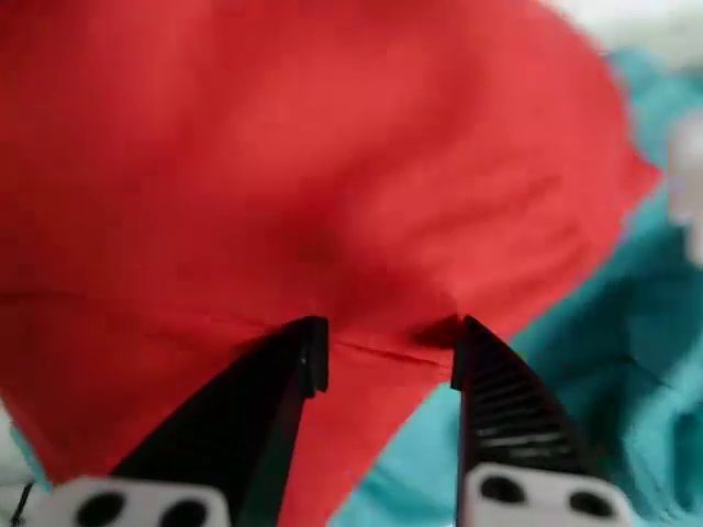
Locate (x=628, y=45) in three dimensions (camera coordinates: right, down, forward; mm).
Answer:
(81, -63, 145)

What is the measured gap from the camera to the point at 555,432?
8.8cm

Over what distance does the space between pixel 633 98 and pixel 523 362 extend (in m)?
0.095

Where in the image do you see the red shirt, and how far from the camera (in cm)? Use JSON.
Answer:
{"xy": [308, 175], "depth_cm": 13.1}

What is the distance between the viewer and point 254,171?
12.9cm

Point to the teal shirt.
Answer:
[593,395]

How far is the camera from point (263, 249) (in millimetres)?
135

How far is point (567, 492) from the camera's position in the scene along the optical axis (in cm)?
7.3

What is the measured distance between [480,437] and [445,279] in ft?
0.206

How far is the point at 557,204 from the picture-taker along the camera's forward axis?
0.148 m

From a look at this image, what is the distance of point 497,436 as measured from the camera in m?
0.087

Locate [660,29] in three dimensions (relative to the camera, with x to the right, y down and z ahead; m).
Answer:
(0.089, -0.067, 0.142)

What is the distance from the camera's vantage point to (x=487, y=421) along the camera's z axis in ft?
0.298

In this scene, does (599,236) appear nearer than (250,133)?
No

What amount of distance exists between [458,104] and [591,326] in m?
0.094

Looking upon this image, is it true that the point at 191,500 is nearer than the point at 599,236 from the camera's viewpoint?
Yes

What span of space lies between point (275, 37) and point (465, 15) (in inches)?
1.96

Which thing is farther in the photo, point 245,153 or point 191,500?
point 245,153

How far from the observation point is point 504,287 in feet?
0.497
